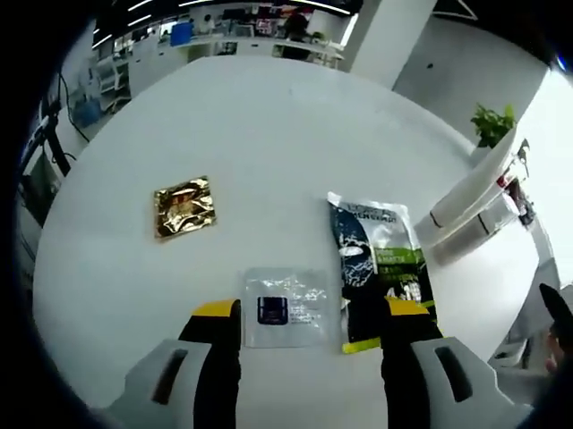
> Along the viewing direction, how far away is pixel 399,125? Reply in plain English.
Depth: 43.3 centimeters.
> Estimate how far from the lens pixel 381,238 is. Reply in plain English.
Around 18.9 centimeters.
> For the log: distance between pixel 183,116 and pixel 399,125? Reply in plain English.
Around 51.5 centimeters, point to point.
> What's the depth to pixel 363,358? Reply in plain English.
Roughly 12.2 centimeters from the viewpoint.
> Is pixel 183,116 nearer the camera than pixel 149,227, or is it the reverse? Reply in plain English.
Closer: pixel 149,227
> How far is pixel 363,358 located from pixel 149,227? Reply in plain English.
Around 22.5 centimeters, point to point.
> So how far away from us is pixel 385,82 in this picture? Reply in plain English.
About 197.6 centimeters.
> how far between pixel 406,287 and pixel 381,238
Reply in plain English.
I'd say 5.9 centimeters.
